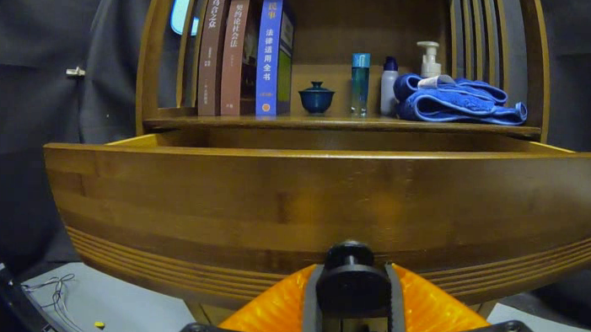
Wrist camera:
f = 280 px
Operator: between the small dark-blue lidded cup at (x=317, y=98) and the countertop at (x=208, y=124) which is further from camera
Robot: The small dark-blue lidded cup.
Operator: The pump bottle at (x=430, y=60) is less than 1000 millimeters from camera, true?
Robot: Yes.
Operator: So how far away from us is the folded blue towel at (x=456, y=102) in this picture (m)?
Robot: Approx. 0.304 meters.
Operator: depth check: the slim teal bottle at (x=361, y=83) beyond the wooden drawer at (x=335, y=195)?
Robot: Yes.
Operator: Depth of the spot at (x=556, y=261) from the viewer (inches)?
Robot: Approx. 4.9 inches.
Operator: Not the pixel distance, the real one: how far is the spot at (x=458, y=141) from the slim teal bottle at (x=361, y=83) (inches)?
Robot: Approx. 10.7 inches.
